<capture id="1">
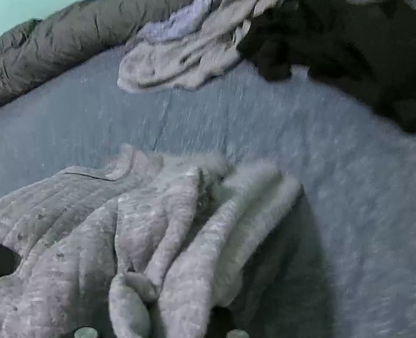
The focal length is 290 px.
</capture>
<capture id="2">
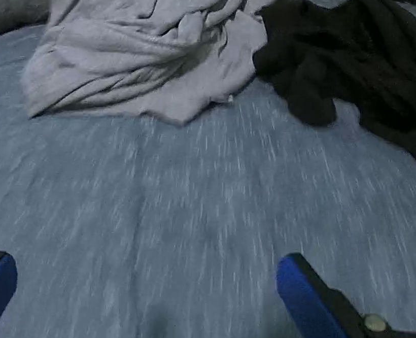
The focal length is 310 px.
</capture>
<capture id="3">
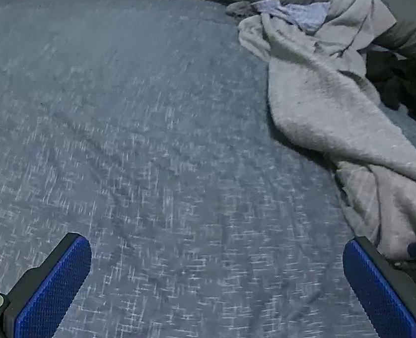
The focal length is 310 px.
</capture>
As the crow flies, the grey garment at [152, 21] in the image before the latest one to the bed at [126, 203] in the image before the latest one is 9.8 in.
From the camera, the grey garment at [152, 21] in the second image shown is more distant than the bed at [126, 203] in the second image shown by 4.0 in.
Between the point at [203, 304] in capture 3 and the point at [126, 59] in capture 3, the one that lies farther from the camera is the point at [126, 59] in capture 3.
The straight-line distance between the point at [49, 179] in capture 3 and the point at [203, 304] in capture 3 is 8.5 in.
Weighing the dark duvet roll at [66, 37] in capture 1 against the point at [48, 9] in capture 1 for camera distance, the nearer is the dark duvet roll at [66, 37] in capture 1.
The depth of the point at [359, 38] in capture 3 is 30.3 in.
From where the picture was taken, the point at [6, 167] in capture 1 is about 24.5 in away.
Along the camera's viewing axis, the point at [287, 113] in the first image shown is 17.2 in out.
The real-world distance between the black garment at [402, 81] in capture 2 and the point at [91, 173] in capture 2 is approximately 13.9 in.
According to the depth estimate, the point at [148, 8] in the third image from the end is 30.4 in from the camera.
